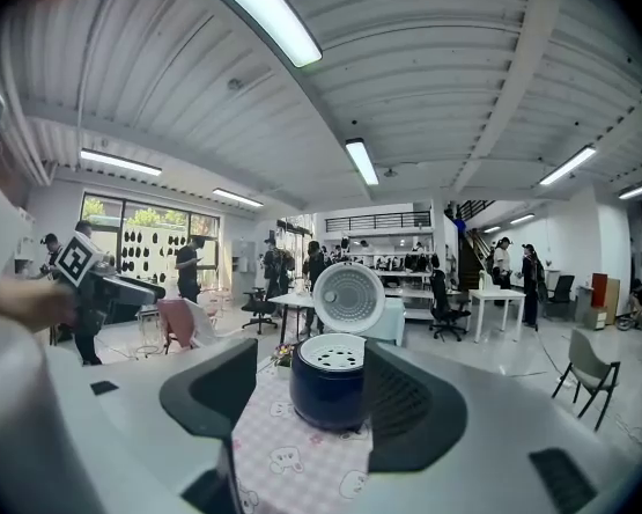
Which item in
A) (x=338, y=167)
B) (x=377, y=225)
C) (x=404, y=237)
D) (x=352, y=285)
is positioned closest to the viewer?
(x=352, y=285)

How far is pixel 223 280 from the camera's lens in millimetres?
4533

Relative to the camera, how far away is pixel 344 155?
7.157 feet

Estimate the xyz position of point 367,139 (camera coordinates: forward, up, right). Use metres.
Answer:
(2.088, 1.594, 0.641)

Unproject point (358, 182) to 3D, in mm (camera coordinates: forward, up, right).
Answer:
(3060, 1377, 690)

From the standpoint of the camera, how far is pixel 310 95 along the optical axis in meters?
1.25

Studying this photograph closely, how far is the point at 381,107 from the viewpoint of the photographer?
1.51m

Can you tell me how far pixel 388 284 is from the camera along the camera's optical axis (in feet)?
13.44

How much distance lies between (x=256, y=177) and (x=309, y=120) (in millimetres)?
1814

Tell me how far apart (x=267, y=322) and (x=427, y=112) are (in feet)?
12.88

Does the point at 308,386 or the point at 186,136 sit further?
the point at 186,136

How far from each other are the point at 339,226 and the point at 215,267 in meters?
3.79

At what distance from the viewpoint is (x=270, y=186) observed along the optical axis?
3.54 meters

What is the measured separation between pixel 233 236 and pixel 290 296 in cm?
336.7

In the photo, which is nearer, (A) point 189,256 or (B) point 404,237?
(A) point 189,256

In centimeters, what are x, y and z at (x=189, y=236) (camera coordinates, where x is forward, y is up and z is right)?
(392.5, 54.5, -348.9)

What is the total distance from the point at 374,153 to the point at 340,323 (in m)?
2.64

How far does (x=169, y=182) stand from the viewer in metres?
2.87

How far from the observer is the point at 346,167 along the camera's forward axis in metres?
2.80

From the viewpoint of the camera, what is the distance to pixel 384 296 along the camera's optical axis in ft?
1.94

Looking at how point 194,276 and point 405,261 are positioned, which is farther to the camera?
point 405,261

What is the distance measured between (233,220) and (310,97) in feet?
14.10

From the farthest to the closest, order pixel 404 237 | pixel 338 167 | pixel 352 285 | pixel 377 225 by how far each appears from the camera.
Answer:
1. pixel 377 225
2. pixel 404 237
3. pixel 338 167
4. pixel 352 285
